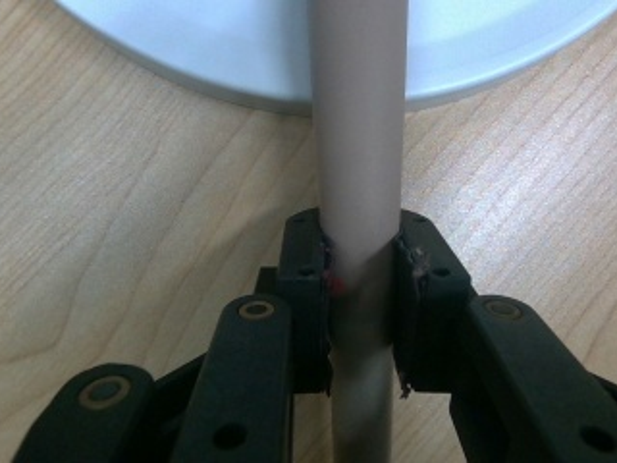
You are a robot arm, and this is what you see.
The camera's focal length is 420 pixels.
Q1. Report the depth value at the rod @ (359, 145).
A1. 7.3 centimeters

Q2. Tell me the distance from the viewpoint to pixel (494, 47).
A2. 10.0 centimeters

Q3. Looking at this photo, what's the depth of pixel (195, 143)?
A3. 11.0 centimeters

Q4. Tell me how far into the scene pixel (434, 53) sits, measured from the camera.
A4. 10.0 centimeters

Q5. Between pixel (380, 259) and pixel (473, 163), which is at greater depth?
A5. pixel (473, 163)

